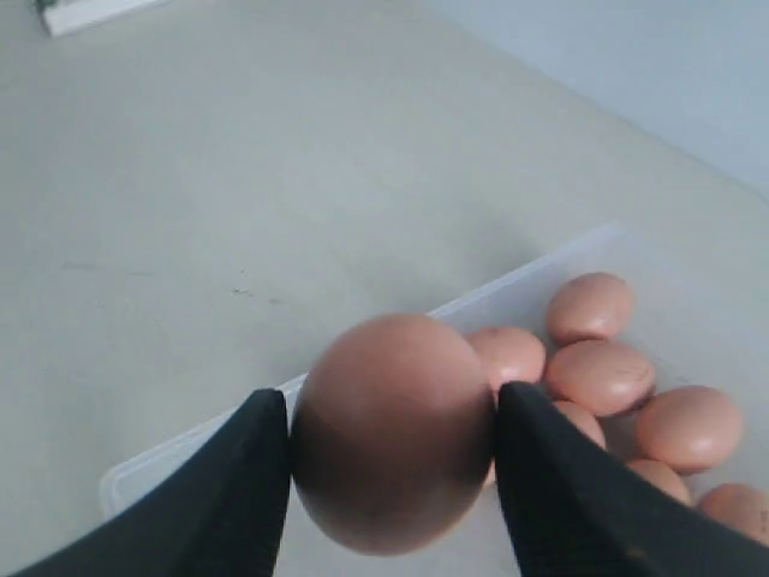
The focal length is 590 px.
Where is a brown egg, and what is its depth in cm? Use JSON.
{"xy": [393, 421], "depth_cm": 10.7}
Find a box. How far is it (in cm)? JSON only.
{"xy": [695, 343], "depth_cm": 37.9}
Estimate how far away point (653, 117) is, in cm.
50.8
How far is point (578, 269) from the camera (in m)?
0.391
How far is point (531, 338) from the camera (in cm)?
34.2
